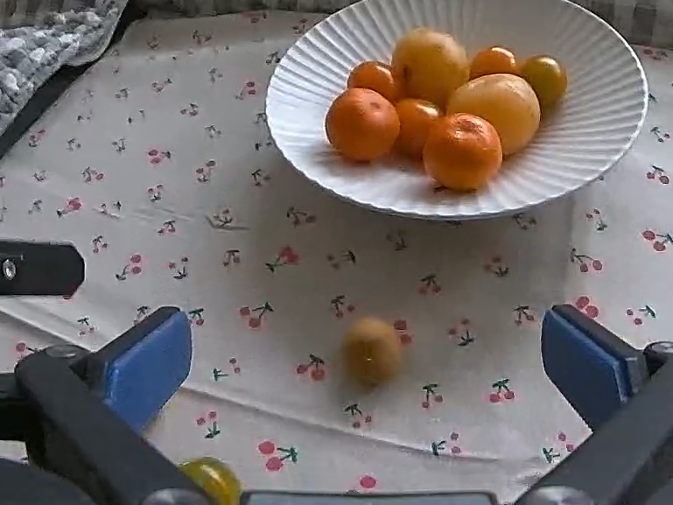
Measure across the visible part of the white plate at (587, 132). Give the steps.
Physical size: about 21.0 cm
Opposite edges: (267, 100), (646, 100)
Size in the image = 646 - 267 = 379 px
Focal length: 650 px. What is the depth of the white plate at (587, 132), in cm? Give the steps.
Depth = focal length * physical size / size in the image = 650 * 21.0 / 379 = 36.0 cm
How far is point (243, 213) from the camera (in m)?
0.360
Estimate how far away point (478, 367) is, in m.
0.274
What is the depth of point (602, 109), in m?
0.338
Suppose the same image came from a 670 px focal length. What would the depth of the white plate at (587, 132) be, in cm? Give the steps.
Depth = focal length * physical size / size in the image = 670 * 21.0 / 379 = 37.1 cm
